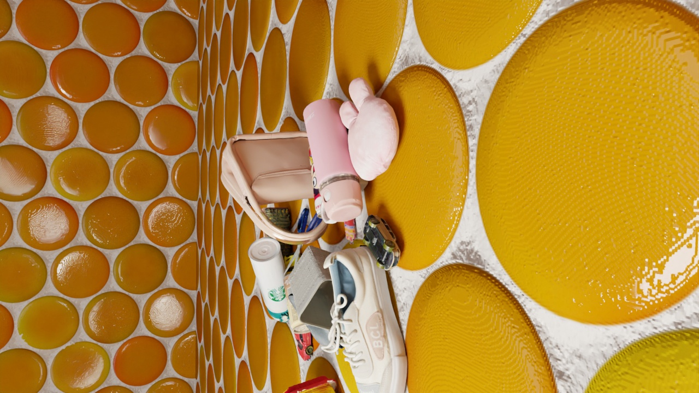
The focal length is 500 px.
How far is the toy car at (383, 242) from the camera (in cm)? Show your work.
Endpoints: (367, 218), (396, 265)
Real size ~ 8.0 cm
Apparent size = sqrt((396 - 367)**2 + (265 - 218)**2) = 55 px
Distance from the camera = focal length * real size / apparent size = 500 * 8.0 / 55 = 72.7 cm
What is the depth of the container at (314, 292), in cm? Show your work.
Endpoints: (309, 245), (317, 327)
Real size ~ 13.8 cm
Apparent size = sqrt((317 - 309)**2 + (327 - 245)**2) = 82 px
Distance from the camera = focal length * real size / apparent size = 500 * 13.8 / 82 = 84.1 cm
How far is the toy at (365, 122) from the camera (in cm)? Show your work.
Endpoints: (358, 77), (381, 174)
Real size ~ 14.7 cm
Apparent size = sqrt((381 - 358)**2 + (174 - 77)**2) = 100 px
Distance from the camera = focal length * real size / apparent size = 500 * 14.7 / 100 = 73.5 cm
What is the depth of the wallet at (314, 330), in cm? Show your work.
Endpoints: (288, 296), (329, 342)
Real size ~ 11.2 cm
Apparent size = sqrt((329 - 288)**2 + (342 - 296)**2) = 62 px
Distance from the camera = focal length * real size / apparent size = 500 * 11.2 / 62 = 90.3 cm
